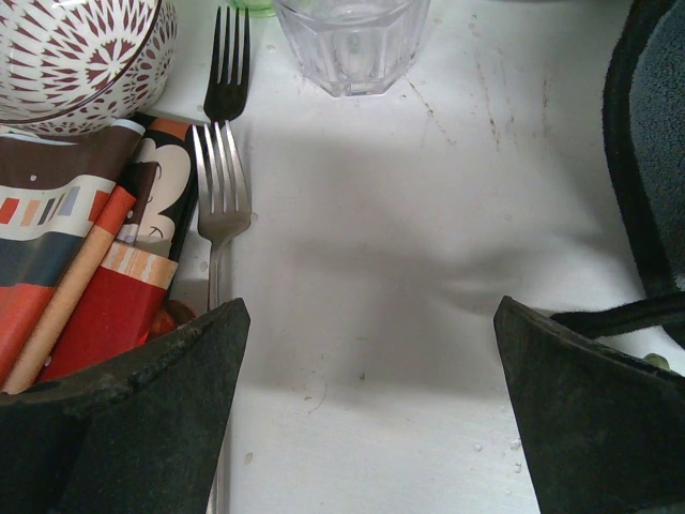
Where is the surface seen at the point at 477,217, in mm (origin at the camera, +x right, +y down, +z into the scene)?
(61, -19, 191)

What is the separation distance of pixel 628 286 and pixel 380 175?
0.118m

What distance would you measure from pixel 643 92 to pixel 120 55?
26.0 cm

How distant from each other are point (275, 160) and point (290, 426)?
127mm

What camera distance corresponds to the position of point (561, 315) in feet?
0.571

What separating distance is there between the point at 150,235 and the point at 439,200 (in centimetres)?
13.5

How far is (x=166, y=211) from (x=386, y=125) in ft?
0.378

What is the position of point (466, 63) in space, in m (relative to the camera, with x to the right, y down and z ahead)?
(0.063, -0.101, 0.215)

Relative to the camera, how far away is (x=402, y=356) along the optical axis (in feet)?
0.587

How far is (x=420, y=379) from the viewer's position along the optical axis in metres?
0.175

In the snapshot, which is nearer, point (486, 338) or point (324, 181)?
point (486, 338)

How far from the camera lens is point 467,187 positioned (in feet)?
0.643

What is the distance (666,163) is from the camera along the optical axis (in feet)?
0.576

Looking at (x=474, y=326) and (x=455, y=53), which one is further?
(x=455, y=53)

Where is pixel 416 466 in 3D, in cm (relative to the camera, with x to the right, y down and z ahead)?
(2.9, 8.3, 16.6)

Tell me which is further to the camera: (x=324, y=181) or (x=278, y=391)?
(x=324, y=181)

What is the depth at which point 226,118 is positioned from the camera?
22.1cm

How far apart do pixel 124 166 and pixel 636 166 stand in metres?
0.208

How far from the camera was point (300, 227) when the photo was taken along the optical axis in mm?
202

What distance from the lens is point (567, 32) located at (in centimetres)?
21.2

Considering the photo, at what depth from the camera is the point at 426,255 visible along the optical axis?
0.190 m
